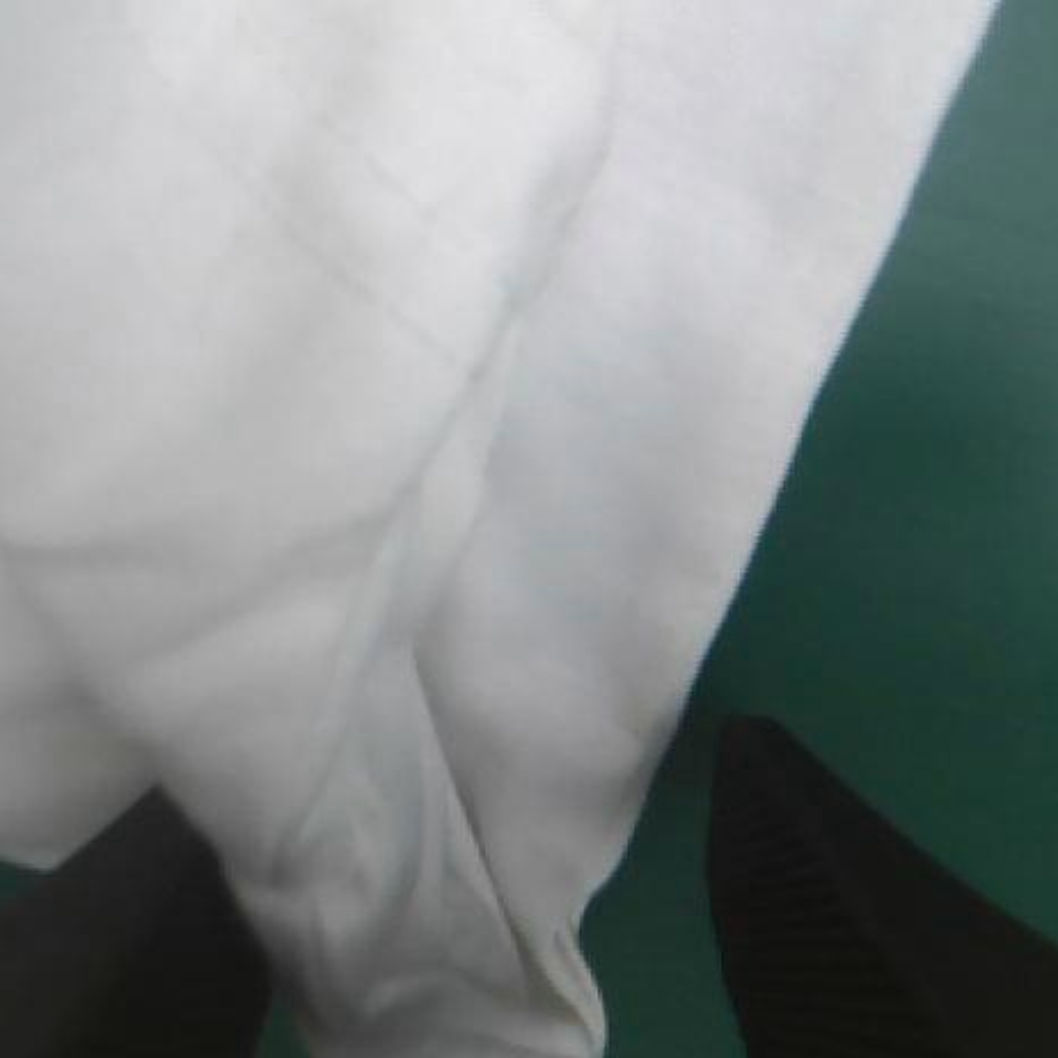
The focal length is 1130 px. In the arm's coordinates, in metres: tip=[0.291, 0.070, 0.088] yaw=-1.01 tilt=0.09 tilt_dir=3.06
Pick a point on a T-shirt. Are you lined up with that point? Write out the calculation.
T-shirt: pixel (449, 965)
Where the gripper would land: (503, 777)
Error right in the picture ≈ -0.004 m
Error up in the picture ≈ -0.020 m
Picture right, in the arm's axes = (cos(yaw), sin(yaw)) = (cos(-1.01), sin(-1.01)) = (0.532, -0.847)
Picture up, in the arm's axes = (-sin(yaw), cos(yaw)) = (0.847, 0.532)
Move = error right × picture right + error up × picture up = -0.004 × (0.532, -0.847) + (-0.020) × (0.847, 0.532) = (-0.019, -0.007) m
New position = tip + move = (0.291, 0.070) + (-0.019, -0.007) = (0.272, 0.063) m
Distance to move = √((-0.019)² + (-0.007)²) = 0.02025 m
Lined up (within 0.02 m)? 0.02025 ≥ 0.02, so no
